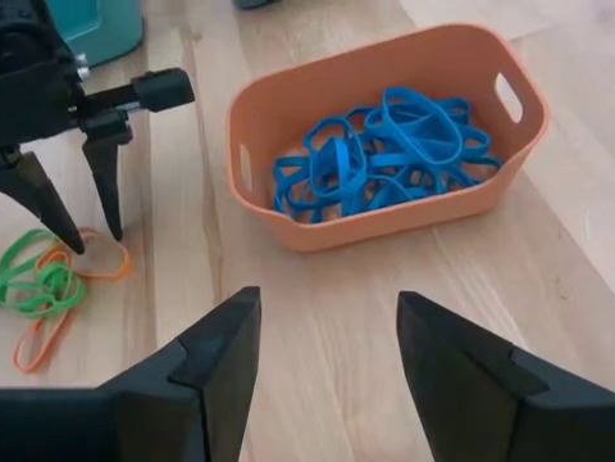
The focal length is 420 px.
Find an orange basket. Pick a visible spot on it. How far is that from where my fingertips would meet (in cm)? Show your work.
Where the fingertips would meet: pixel (333, 304), depth ≈ 10.9 cm
Orange basket: pixel (450, 59), depth ≈ 24.5 cm
Ahead = object depth - fingertip depth = 24.5 - 10.9 = 13.6 cm
Right of the fingertips ≈ 8.3 cm
Down from the fingertips ≈ -12.2 cm
Distance = √(ahead² + right² + down²) = √(13.6² + 8.3² + (-12.2)²) = 20.1 cm
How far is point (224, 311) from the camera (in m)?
0.087
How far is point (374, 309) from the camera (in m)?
0.220
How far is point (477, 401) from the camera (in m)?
0.070
